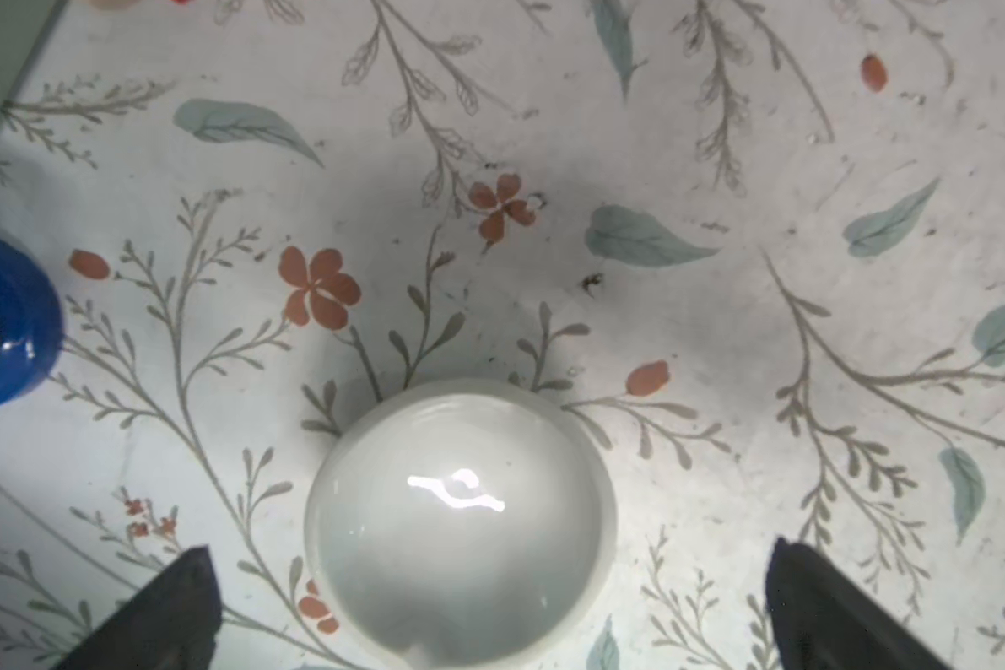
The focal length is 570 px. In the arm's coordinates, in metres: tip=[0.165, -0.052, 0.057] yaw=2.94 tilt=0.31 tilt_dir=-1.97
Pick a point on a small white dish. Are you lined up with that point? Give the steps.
Small white dish: at (461, 501)
Going straight down, the gripper lands at: (478, 465)
Offset right in the picture ~ -0.004 m
Offset up in the picture ~ -0.009 m
Picture right, in the arm's axes = (cos(yaw), sin(yaw)) = (cos(2.94), sin(2.94)) = (-0.980, 0.200)
Picture up, in the arm's axes = (-sin(yaw), cos(yaw)) = (-0.200, -0.980)
Move = offset right * picture right + offset up * picture up = -0.004 * (-0.980, 0.200) + (-0.009) * (-0.200, -0.980) = (0.006, 0.008) m
New position = tip + move = (0.165, -0.052) + (0.006, 0.008) = (0.171, -0.044) m
Distance to move = sqrt(0.006**2 + 0.008**2) = 0.010 m
Lined up (within 0.02 m)? 0.010 < 0.02, so yes
